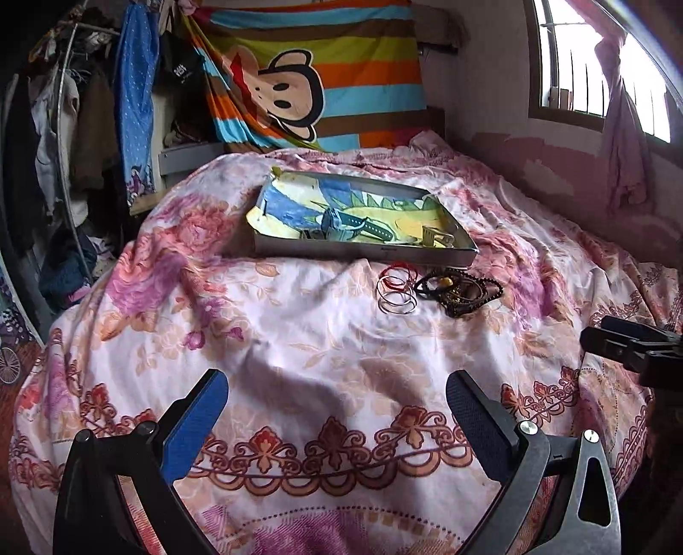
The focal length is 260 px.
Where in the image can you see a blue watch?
(349, 224)

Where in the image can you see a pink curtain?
(618, 107)

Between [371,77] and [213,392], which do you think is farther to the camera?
[371,77]

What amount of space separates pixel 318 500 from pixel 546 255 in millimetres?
542

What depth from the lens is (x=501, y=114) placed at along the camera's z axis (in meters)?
1.060

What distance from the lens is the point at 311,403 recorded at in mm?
162

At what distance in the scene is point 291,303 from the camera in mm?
273

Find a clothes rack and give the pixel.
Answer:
(58, 135)

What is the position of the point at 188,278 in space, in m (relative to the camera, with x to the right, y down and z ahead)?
(-0.159, -0.020, 0.248)

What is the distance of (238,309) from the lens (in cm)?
23.6

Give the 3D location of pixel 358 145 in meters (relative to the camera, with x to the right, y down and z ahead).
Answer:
(0.142, -1.007, 1.533)

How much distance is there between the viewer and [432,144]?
4.559 feet

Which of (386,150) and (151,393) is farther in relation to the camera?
(386,150)

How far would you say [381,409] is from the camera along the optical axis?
0.487 feet

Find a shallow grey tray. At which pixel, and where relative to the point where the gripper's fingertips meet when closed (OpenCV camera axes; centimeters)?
[362,255], offset (3.4, -9.2, 22.2)

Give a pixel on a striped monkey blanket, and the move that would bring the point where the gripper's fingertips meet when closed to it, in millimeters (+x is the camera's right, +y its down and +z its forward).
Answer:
(307, 77), offset (-185, -1400, 1066)

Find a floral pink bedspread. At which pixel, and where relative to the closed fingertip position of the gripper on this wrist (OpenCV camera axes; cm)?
(299, 342), offset (-3.5, 0.6, 10.4)

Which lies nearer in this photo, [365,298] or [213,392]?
[213,392]

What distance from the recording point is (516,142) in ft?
3.350

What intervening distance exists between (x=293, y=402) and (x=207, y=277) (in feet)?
0.602

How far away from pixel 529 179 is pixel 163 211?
154.7cm

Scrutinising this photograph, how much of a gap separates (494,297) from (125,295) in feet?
1.501

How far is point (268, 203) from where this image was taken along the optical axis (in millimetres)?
417
